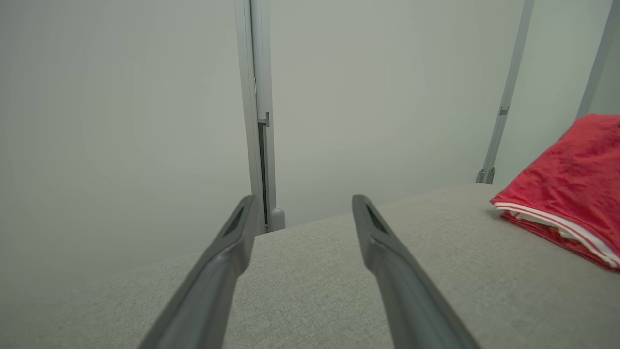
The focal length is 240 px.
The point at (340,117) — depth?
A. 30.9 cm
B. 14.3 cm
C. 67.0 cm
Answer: C
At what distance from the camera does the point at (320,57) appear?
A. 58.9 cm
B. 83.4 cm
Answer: A
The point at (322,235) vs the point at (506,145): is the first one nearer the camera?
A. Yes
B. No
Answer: A
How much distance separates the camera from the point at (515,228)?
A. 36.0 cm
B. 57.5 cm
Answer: A
